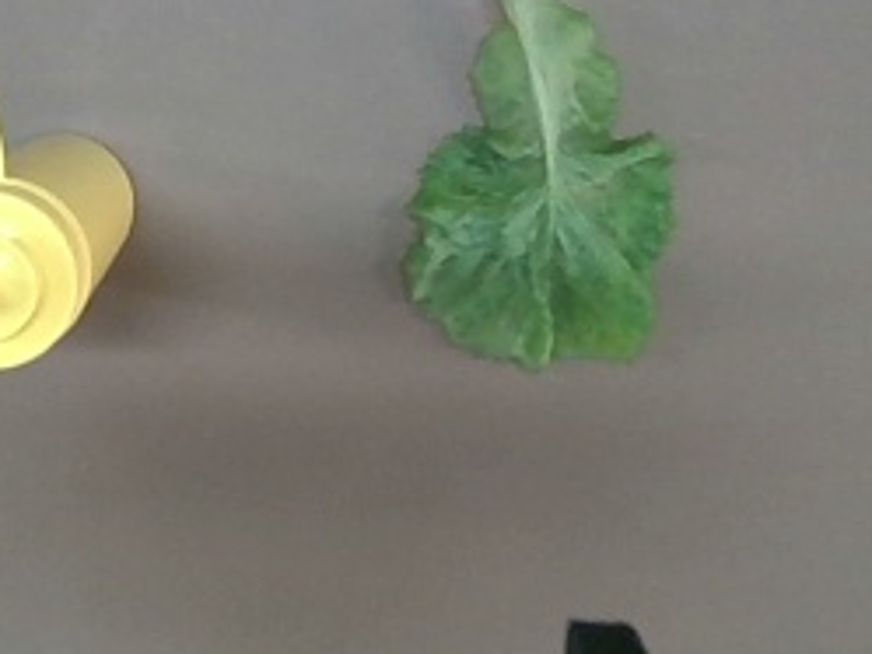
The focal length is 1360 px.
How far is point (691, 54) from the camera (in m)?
0.59
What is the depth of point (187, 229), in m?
0.61
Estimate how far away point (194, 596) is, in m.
0.63
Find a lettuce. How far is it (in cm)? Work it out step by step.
Location: (537, 204)
Opposite edges: (488, 359), (617, 68)
Apparent size = sqrt((617 - 488)^2 + (359 - 68)^2) = 318 px
True size: about 14.0 cm
Depth = focal length * true size / apparent size = 1360 * 14.0 / 318 = 59.9 cm
